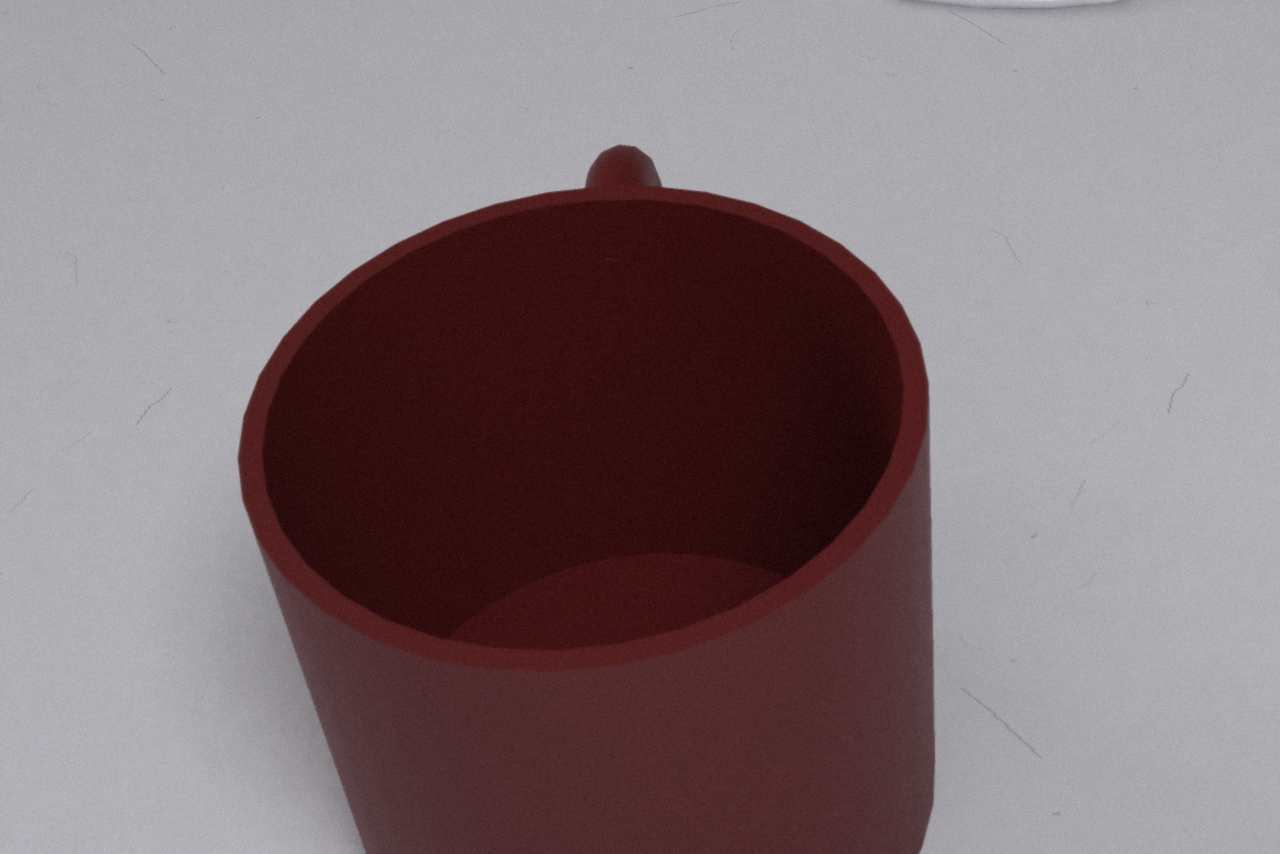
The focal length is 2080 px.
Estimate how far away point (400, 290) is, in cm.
28.3
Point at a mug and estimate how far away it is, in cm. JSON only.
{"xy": [608, 505], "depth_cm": 32.6}
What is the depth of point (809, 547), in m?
0.32
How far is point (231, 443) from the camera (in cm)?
36.9
